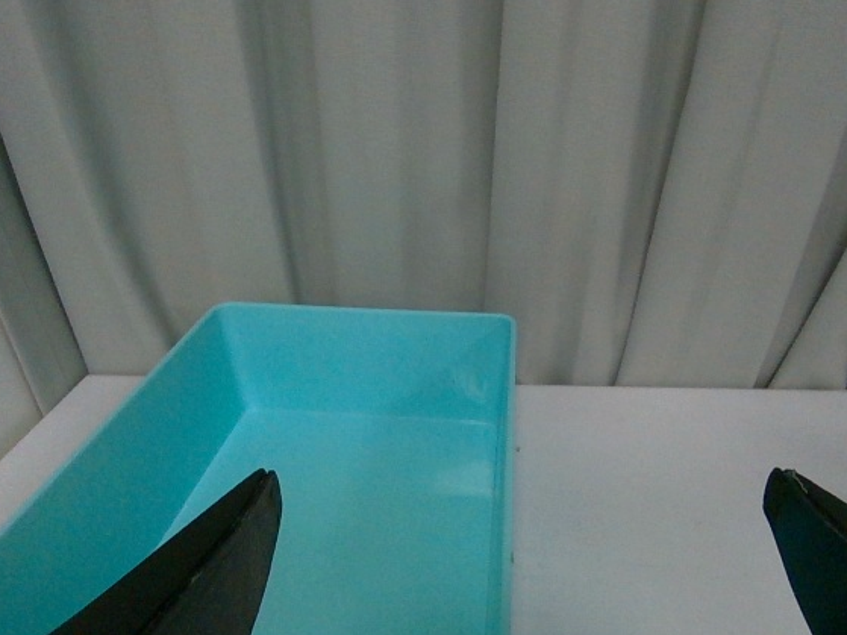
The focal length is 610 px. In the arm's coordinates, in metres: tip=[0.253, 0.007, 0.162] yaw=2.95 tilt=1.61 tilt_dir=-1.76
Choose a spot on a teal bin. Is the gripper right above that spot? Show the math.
Teal bin: pixel (378, 412)
Going straight down, the gripper lands: below the image
Offset right in the image ≈ -0.075 m
Offset up in the image ≈ 0.354 m
Image right, in the arm's axes = (cos(yaw), sin(yaw)) = (cos(2.95), sin(2.95)) = (-0.982, 0.190)
Image up, in the arm's axes = (-sin(yaw), cos(yaw)) = (-0.190, -0.982)
Move = offset right * image right + offset up * image up = -0.075 * (-0.982, 0.190) + 0.354 * (-0.190, -0.982) = (0.006, -0.362) m
New position = tip + move = (0.253, 0.007) + (0.006, -0.362) = (0.259, -0.355) m
Length of the move = sqrt(0.006^2 + (-0.362)^2) = 0.362 m
Lined up (within 0.02 m)? 0.362 >= 0.02, so no
